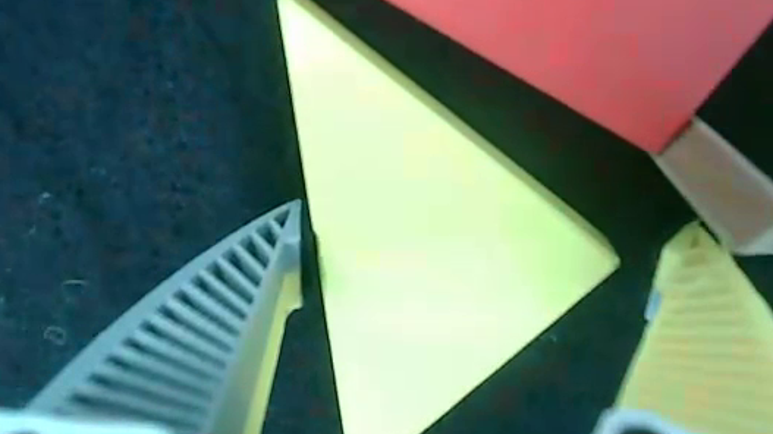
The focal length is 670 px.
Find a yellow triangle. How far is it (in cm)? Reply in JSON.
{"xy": [452, 258], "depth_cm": 11.3}
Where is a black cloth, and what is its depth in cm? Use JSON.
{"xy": [90, 123], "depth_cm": 11.0}
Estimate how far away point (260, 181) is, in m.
0.11
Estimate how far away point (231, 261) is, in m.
0.11
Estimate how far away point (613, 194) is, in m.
0.11
